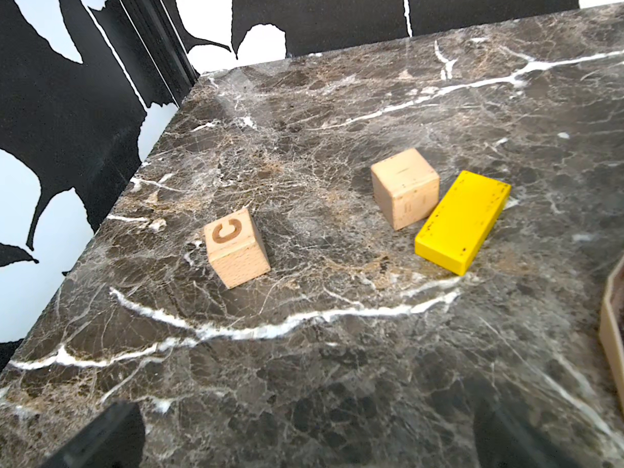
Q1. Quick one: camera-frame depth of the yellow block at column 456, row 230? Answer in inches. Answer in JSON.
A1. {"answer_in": 7.3}

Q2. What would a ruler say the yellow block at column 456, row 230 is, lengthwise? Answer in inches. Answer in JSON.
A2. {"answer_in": 2.3}

